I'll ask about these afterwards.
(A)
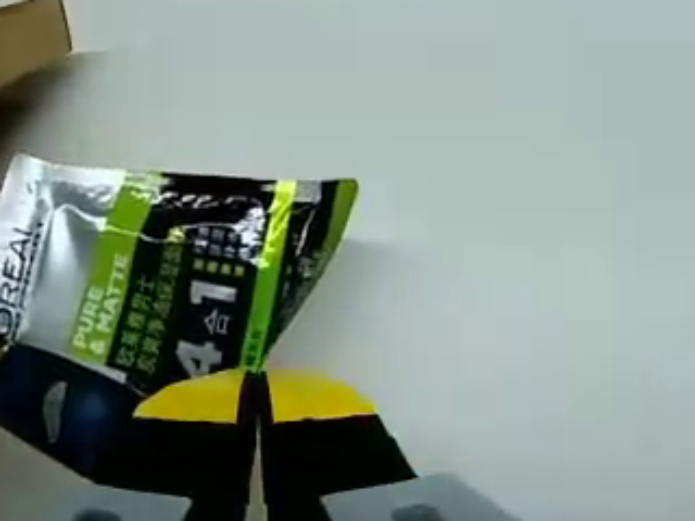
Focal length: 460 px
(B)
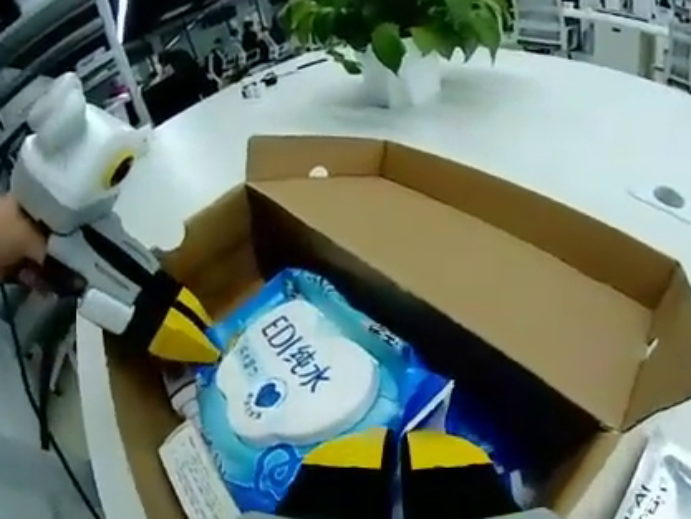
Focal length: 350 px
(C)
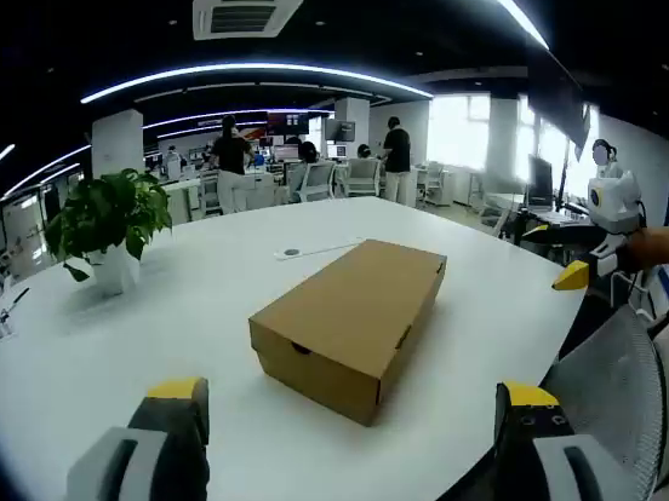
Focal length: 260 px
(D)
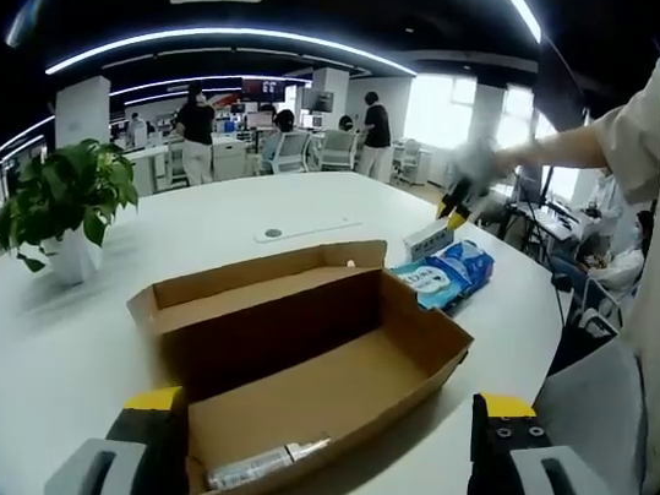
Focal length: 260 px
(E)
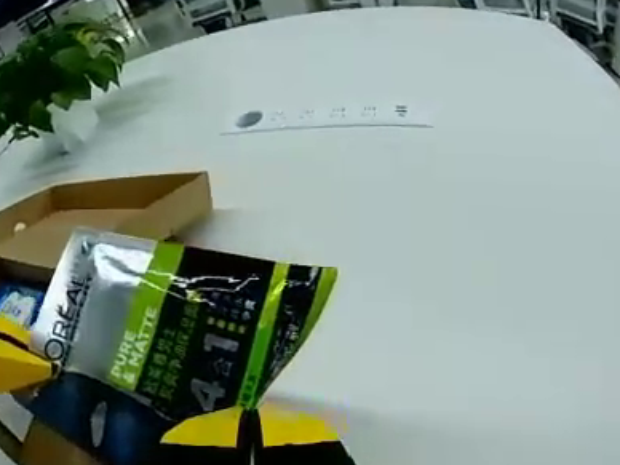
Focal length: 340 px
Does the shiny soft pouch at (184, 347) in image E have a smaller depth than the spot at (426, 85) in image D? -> yes
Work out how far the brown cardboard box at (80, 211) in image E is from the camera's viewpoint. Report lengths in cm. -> 38.9 cm
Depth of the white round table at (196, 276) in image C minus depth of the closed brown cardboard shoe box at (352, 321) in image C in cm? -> 28.8 cm
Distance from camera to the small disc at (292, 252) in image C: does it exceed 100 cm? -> no
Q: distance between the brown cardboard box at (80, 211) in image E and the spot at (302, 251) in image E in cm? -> 32.5 cm
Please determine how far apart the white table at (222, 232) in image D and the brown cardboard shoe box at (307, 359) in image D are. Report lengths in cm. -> 41.3 cm
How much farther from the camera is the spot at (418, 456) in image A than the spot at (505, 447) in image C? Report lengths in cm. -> 8.5 cm
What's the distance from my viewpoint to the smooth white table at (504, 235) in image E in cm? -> 26.6 cm
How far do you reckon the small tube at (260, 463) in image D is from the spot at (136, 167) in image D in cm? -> 314.6 cm
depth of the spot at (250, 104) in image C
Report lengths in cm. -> 544.1 cm
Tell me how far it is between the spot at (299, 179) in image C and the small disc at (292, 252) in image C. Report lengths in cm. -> 219.8 cm
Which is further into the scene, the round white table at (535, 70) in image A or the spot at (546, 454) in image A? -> the round white table at (535, 70) in image A
